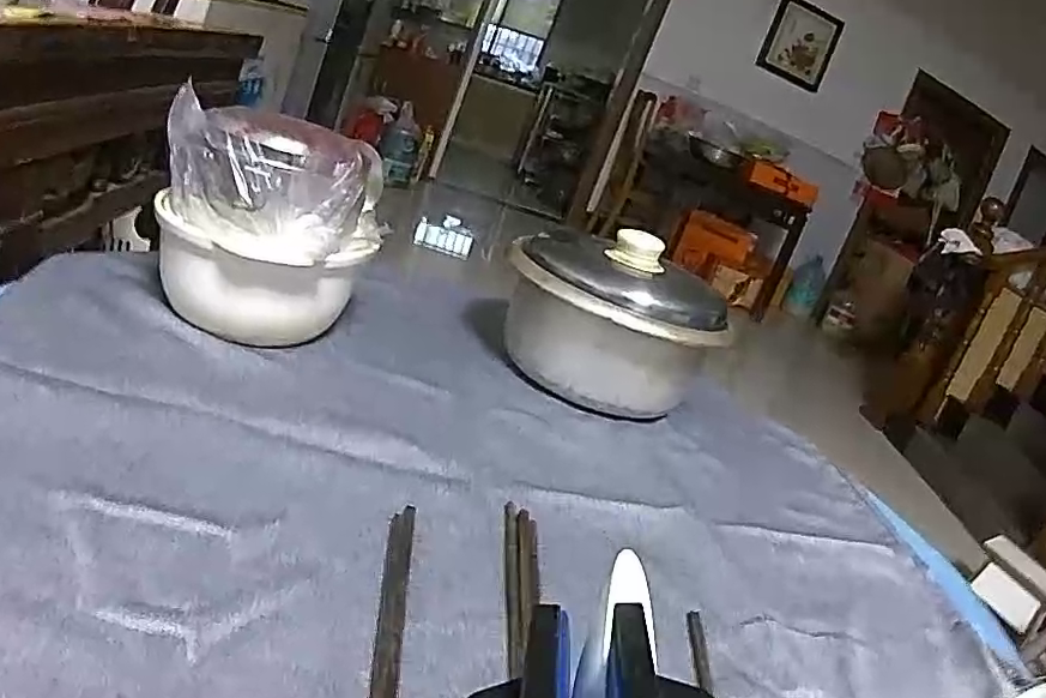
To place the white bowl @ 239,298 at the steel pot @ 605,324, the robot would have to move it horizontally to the right in the image.
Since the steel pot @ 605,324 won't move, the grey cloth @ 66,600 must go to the right in the image to meet it.
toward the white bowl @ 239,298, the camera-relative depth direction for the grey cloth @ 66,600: farther
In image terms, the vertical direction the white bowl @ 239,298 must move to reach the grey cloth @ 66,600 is down.
